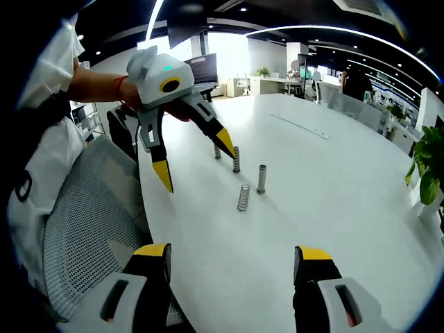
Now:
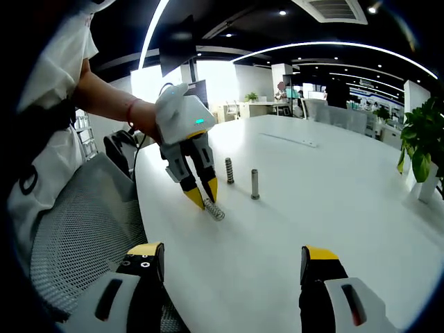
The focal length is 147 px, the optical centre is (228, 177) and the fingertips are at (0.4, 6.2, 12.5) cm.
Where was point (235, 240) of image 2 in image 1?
[238, 239]
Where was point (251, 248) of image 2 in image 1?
[253, 248]
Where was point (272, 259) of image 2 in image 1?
[271, 261]
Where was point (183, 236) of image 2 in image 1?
[188, 232]
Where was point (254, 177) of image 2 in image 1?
[262, 174]
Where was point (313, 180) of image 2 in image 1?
[320, 178]
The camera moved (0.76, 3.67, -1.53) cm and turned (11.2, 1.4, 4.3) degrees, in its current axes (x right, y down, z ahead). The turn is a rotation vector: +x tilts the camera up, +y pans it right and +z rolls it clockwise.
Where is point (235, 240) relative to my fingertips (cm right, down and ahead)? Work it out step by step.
Match in image 1: (238, 239)
Lens distortion: small
Corrected for the turn = (238, 239) rotated by (-11.2, -1.4, -4.3) degrees = (242, 275)
Shift in y = 275 - 240 = 35 px
Pixels from centre = 275 - 177 = 98 px
Depth = (focal length · move down - pixels from centre · move ahead) / shift = (147 · 3.67 - 98 · (-1.53)) / 35 = (539.49 - (-149.94)) / 35 = 689.43 / 35 = 19.7 cm
Right of the camera ≈ 0.9 cm
Down from the camera ≈ 9.0 cm
From the fingertips = (right, down, depth) - fingertips = (0.9, 9.0, 19.7) - (0.4, 6.2, 12.5) = (0.5, 2.8, 7.2) cm
Between the fingers? no
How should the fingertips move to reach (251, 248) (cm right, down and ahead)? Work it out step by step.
Match in image 1: (253, 248)
Lens distortion: small
Corrected for the turn = (253, 248) rotated by (-11.2, -1.4, -4.3) degrees = (259, 285)
Shift in y = 285 - 248 = 37 px
Pixels from centre = 285 - 177 = 108 px
Depth = (focal length · move down - pixels from centre · move ahead) / shift = (147 · 3.67 - 108 · (-1.53)) / 37 = (539.49 - (-165.24)) / 37 = 704.73 / 37 = 19.0 cm
Right of the camera ≈ 3.2 cm
Down from the camera ≈ 10.0 cm
From the fingertips = (right, down, depth) - fingertips = (3.2, 10.0, 19.0) - (0.4, 6.2, 12.5) = (2.8, 3.8, 6.5) cm
Between the fingers? no
